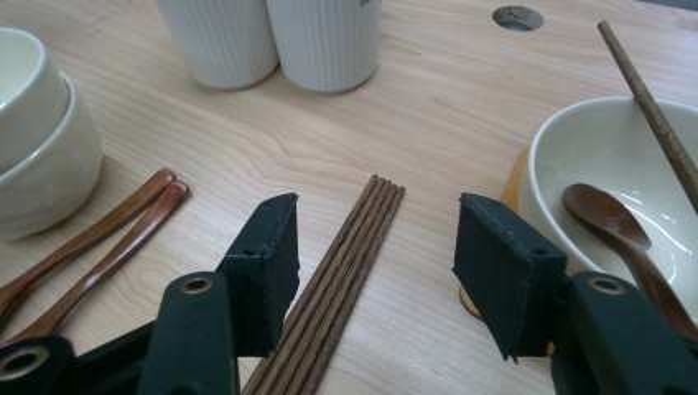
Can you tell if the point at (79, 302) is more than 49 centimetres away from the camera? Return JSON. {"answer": false}
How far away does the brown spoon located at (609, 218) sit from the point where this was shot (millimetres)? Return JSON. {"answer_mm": 193}
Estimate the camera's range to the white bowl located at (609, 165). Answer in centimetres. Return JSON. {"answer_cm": 20.6}
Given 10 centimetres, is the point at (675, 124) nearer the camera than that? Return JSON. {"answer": false}
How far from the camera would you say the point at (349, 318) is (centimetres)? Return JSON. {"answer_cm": 19.4}
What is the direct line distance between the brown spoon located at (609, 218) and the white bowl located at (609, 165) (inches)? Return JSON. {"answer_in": 1.3}
